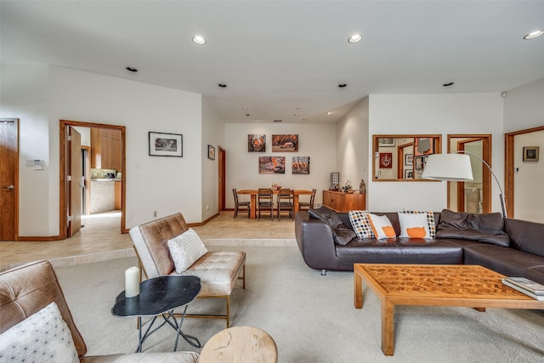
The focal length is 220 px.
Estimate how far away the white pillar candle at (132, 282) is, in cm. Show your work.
Opposite edges: (132, 266), (132, 297)
Physical span ≈ 20.2 cm
Apparent span = 297 − 266 = 31 px
Depth = focal length × physical span / apparent span = 220 × 20.2 / 31 = 143.4 cm
